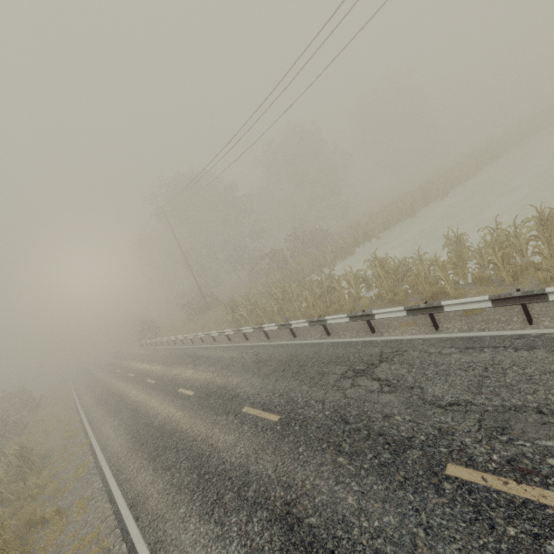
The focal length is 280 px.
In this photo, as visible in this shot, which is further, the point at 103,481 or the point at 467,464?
the point at 103,481

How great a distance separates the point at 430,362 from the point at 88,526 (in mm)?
10136

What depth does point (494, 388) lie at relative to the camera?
16.5 ft

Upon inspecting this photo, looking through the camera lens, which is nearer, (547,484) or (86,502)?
(547,484)

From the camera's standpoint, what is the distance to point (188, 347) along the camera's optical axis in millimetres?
20704

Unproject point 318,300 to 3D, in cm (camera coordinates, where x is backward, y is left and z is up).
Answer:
(-1314, -195, -109)

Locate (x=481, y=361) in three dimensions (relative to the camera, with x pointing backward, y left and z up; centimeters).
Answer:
(-577, -421, -174)

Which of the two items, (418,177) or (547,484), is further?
(418,177)

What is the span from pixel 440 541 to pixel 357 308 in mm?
8871

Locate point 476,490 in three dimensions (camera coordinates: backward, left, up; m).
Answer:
(-3.75, -2.68, -2.87)

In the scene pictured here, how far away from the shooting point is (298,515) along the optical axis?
471cm

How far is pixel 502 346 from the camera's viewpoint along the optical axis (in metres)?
5.87

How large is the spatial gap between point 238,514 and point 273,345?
728 cm

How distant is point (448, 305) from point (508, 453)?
3.75m

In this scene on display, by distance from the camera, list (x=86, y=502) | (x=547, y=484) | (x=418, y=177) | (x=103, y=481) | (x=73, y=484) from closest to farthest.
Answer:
(x=547, y=484) → (x=86, y=502) → (x=103, y=481) → (x=73, y=484) → (x=418, y=177)

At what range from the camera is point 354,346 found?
890cm

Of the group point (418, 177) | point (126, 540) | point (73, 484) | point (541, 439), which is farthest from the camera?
point (418, 177)

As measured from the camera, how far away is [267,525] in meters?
4.84

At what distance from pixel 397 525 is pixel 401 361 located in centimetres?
373

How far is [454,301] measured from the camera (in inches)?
272

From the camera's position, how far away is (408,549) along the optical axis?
3.56m

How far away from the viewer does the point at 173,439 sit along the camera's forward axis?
9.21 m
